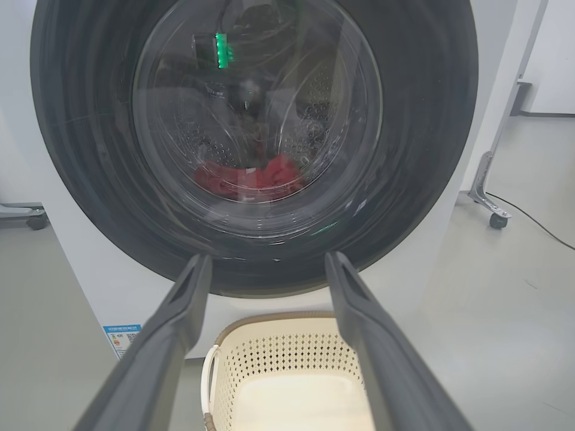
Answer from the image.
distance from camera to the spot at pixel (469, 345)? Roughly is fine.
=> approx. 62 centimeters
Which of the spot at pixel (75, 31) and the spot at pixel (162, 190) is the camera farther from?
=> the spot at pixel (162, 190)
Measured from the camera, is the spot at pixel (266, 394) farther than the spot at pixel (529, 102)? True or false?
=> false
What's the depth to the spot at pixel (564, 77)? Roughly is fine.
=> approx. 257 centimeters
Report the depth value at the spot at pixel (61, 347). Roughly is fine.
=> approx. 55 centimeters
Estimate the real-world distance between the spot at pixel (469, 345) and the spot at pixel (564, 77). Roughly is fine.
=> approx. 314 centimeters
